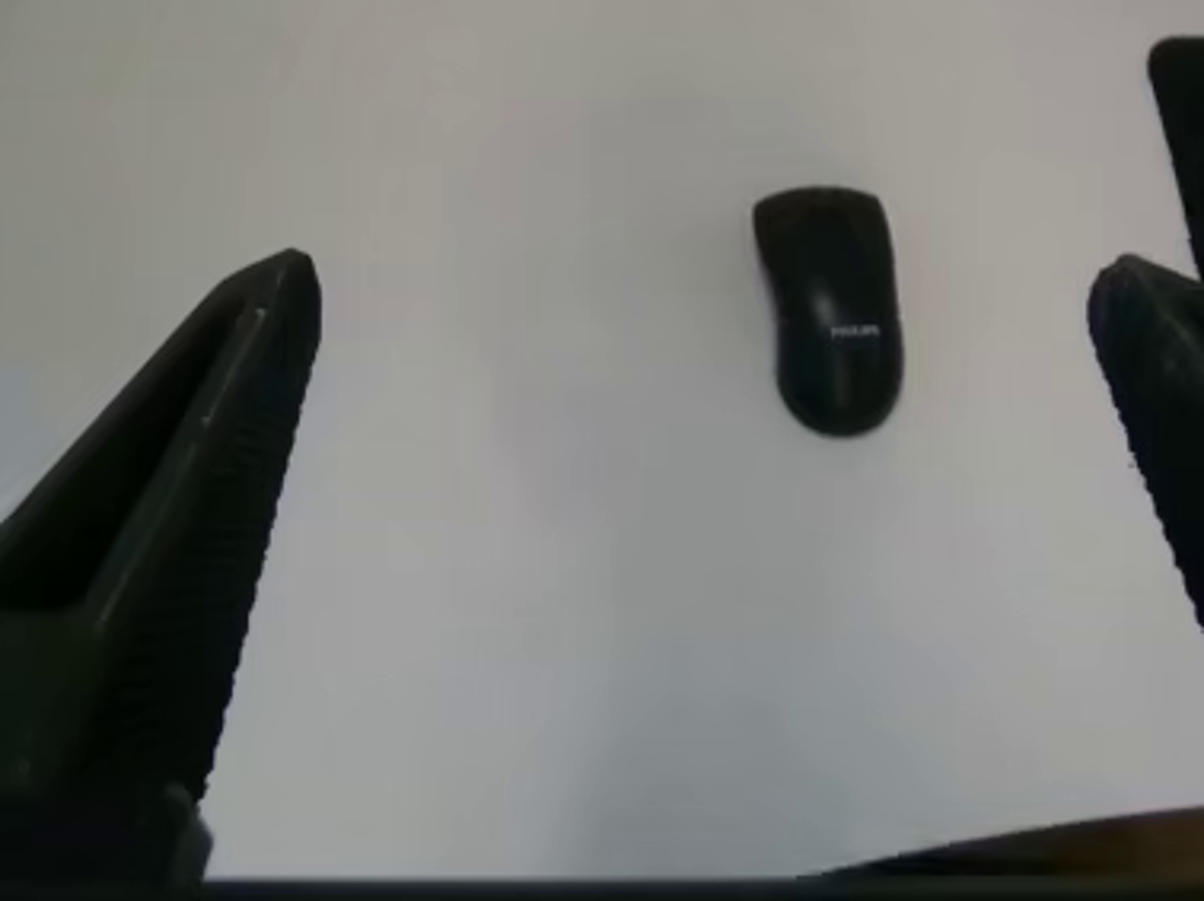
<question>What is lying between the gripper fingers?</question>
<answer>A computer mouse on the pale surface.</answer>
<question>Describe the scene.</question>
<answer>A pale, plain surface is seen between two dark gripper fingers with ridged inner edges. A dark computer mouse lies on it, right of center. Part of another dark object shows at the upper right edge, and something brown is visible at the bottom right.</answer>
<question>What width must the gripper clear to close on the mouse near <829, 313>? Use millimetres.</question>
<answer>50 millimeters</answer>
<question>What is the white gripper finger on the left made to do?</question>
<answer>It's black, not white; it's for gripping.</answer>
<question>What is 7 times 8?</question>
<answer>56</answer>
